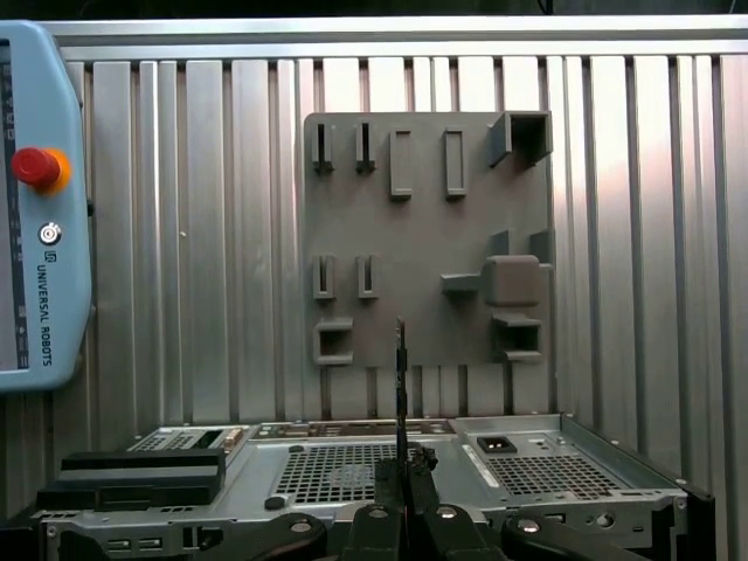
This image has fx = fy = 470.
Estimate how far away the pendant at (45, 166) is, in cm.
37.2
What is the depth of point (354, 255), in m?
0.392
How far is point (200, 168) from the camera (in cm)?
39.6
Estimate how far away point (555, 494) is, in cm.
24.2
